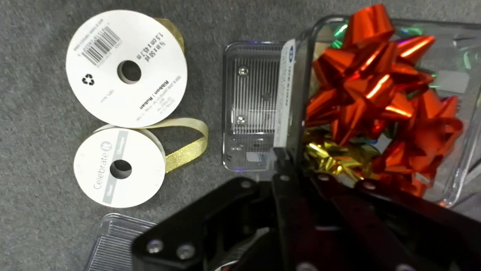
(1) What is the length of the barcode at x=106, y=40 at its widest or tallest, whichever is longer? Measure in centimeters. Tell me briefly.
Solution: Estimated 3.2 cm.
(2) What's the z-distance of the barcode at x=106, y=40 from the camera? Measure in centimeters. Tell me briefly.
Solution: About 22.8 cm.
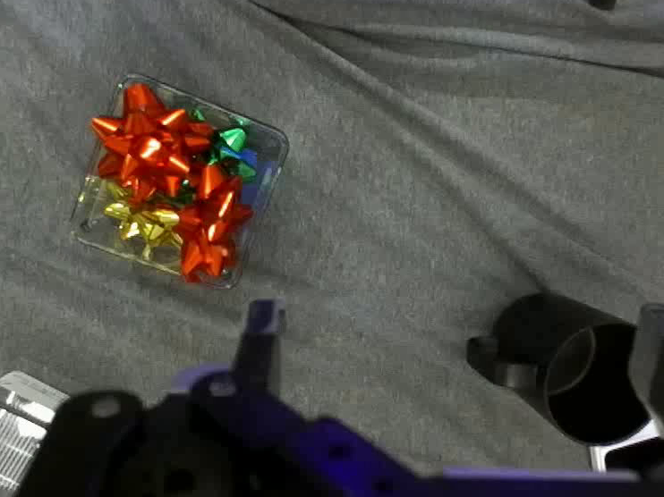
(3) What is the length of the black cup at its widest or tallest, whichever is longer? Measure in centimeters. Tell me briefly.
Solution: Estimated 11.1 cm.
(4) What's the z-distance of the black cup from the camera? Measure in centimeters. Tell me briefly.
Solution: About 39.2 cm.
